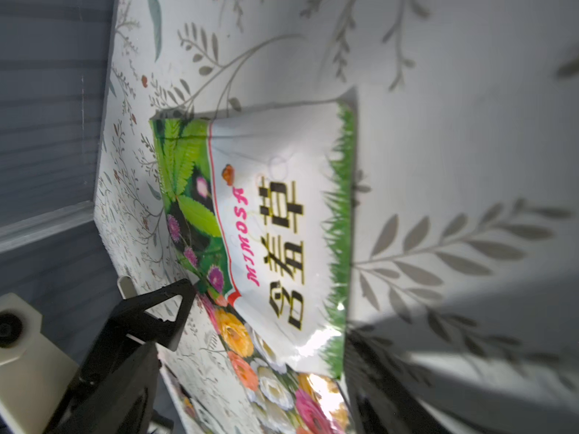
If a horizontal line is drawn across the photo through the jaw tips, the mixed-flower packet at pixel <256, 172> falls above it.
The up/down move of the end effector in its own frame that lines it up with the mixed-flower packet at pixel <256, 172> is 5.9cm up.
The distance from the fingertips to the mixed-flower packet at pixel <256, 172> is 6.7cm.
